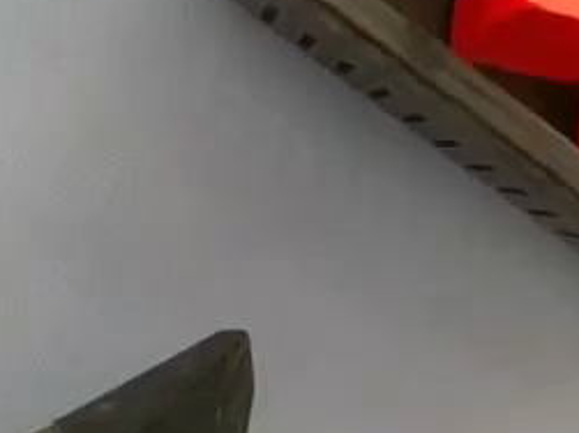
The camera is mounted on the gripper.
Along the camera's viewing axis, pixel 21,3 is 13 cm out.
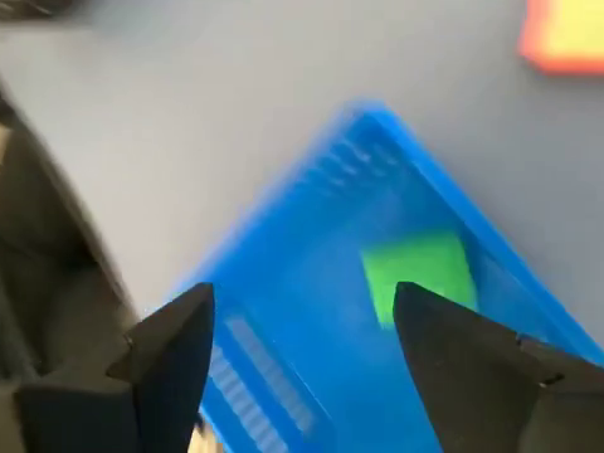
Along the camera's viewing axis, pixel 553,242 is 16 cm out.
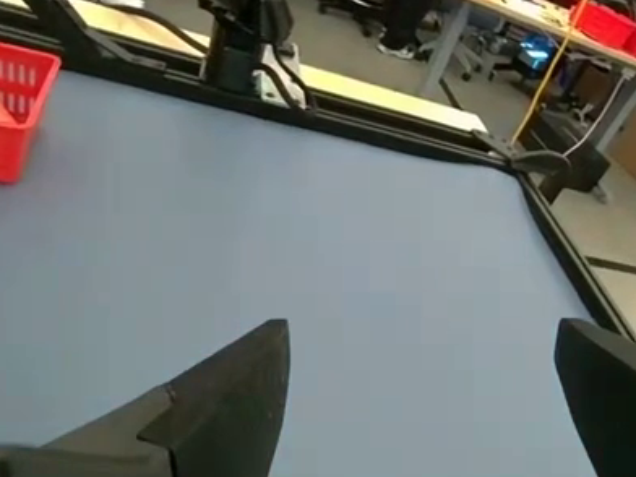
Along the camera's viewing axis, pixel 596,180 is 278 cm out.
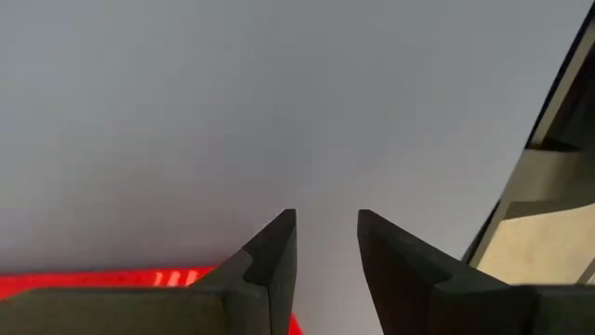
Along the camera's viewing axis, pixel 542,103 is 13 cm out.
